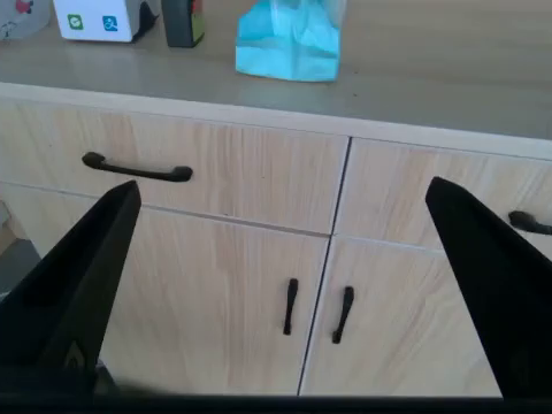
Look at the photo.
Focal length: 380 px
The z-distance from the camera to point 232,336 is 623 millimeters.
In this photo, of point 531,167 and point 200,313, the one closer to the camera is point 531,167.
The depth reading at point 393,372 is 588 millimeters.
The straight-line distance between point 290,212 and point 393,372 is 366 millimeters.
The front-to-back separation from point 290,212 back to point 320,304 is 112 millimeters.
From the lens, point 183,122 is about 328 millimeters away.
